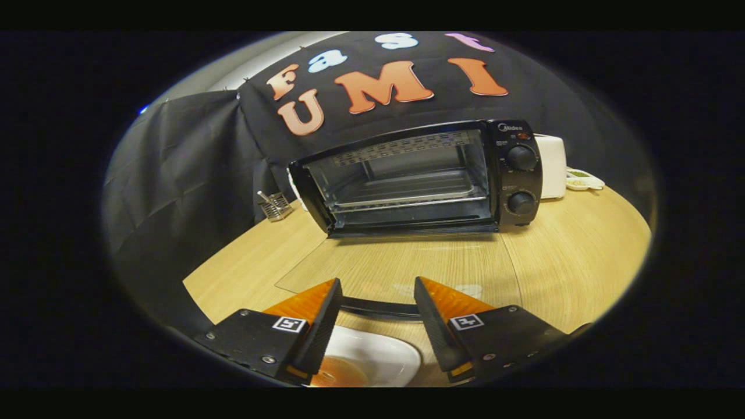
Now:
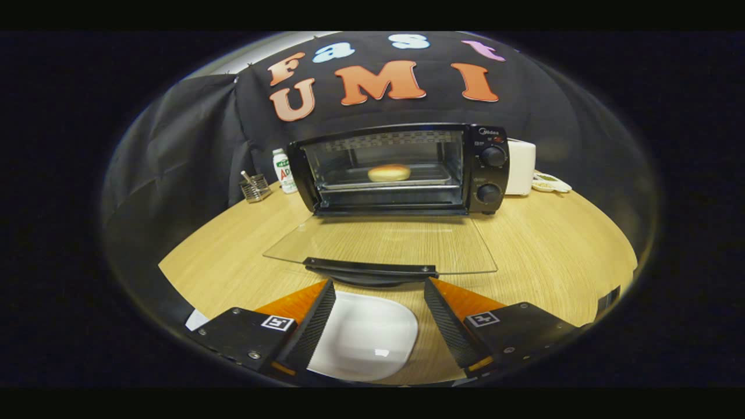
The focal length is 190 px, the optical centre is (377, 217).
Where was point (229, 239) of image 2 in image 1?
[249, 261]
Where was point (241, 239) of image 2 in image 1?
[260, 262]
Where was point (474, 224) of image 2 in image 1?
[505, 239]
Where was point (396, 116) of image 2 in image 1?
[409, 120]
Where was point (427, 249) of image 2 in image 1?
[450, 272]
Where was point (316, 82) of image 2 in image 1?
[319, 92]
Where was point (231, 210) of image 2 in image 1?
[254, 229]
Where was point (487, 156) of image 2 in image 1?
[514, 158]
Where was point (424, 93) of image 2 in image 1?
[431, 93]
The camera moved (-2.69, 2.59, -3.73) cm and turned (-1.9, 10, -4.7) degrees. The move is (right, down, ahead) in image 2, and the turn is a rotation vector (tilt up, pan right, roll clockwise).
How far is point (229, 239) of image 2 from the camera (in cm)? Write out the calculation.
Same point in image 1: (249, 261)
Lens distortion: too large to triangulate
Estimated depth ≈ 39.1 cm
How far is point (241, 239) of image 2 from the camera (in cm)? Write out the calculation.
Same point in image 1: (260, 262)
Lens distortion: too large to triangulate
Estimated depth ≈ 38.2 cm
